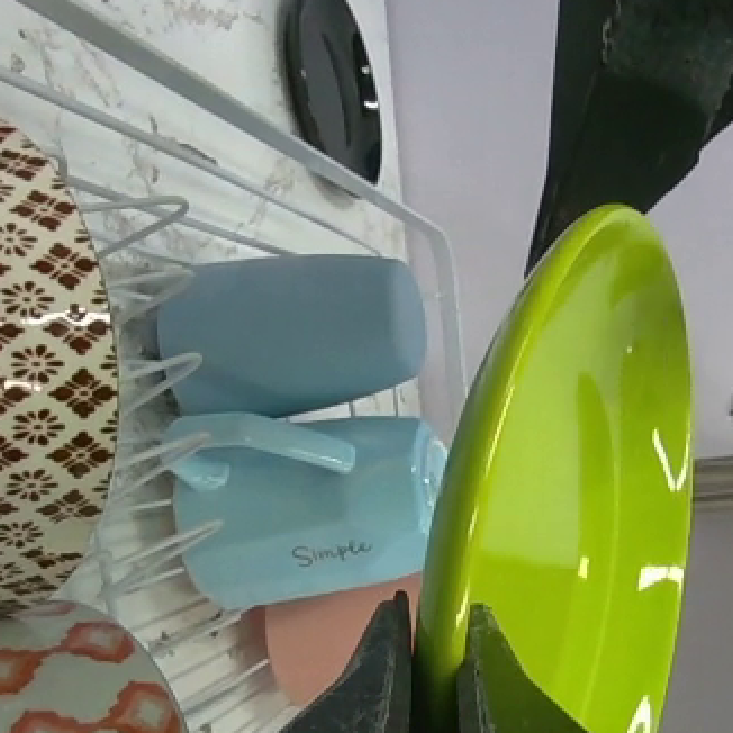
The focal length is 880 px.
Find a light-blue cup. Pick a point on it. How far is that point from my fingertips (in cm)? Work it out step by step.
Where the fingertips would meet: at (436, 622), depth ≈ 14.9 cm
Light-blue cup: at (320, 507), depth ≈ 36.4 cm
Ahead = object depth - fingertip depth = 36.4 - 14.9 = 21.5 cm
Right of the fingertips ≈ -5.1 cm
Down from the fingertips ≈ -1.7 cm
Straight-line distance = √(ahead² + right² + down²) = √(21.5² + (-5.1)² + (-1.7)²) = 22.2 cm
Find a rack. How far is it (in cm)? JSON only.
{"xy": [194, 192], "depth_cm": 46.1}
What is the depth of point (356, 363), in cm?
37.5
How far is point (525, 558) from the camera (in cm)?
18.6
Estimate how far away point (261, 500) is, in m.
0.37
